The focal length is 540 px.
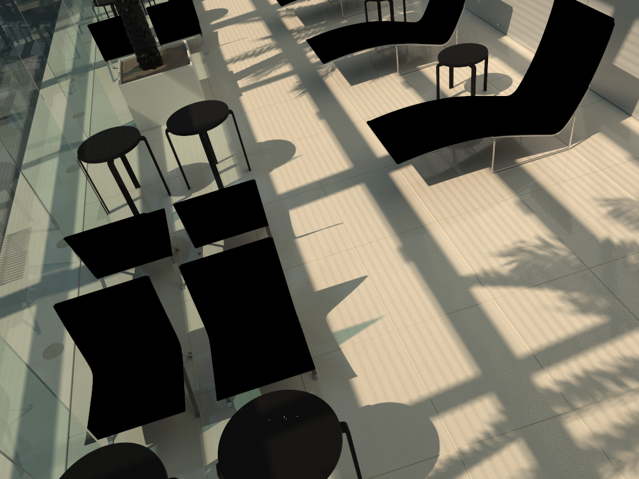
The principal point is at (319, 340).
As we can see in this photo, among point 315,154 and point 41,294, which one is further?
point 315,154

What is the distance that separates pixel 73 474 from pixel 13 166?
125 inches

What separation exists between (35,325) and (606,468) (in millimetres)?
4160

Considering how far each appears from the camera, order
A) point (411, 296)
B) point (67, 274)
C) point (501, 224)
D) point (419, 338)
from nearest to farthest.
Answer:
point (419, 338)
point (411, 296)
point (501, 224)
point (67, 274)

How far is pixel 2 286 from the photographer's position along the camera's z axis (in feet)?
12.9

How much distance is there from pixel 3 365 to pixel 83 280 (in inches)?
113

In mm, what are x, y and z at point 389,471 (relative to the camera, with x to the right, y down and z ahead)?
(451, 847, 3528)

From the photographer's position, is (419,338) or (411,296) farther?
(411,296)

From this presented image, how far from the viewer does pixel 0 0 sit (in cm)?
586

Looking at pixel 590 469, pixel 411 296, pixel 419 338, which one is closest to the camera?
pixel 590 469

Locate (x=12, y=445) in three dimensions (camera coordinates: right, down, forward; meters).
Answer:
(-1.84, 0.63, 3.27)

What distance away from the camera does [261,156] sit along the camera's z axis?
6.50 m

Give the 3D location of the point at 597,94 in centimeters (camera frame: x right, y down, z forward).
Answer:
(310, -274, 606)

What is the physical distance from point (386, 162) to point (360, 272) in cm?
176

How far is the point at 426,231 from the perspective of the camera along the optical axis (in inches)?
198

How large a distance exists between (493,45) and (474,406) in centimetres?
587

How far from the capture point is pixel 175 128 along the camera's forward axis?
5.65 m

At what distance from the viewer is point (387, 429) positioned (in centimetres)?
373

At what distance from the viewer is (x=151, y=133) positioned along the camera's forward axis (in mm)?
7442

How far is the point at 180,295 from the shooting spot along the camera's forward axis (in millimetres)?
5063

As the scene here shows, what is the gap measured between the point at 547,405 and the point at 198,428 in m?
2.46

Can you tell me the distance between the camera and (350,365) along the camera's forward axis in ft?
13.7

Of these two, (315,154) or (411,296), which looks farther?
(315,154)
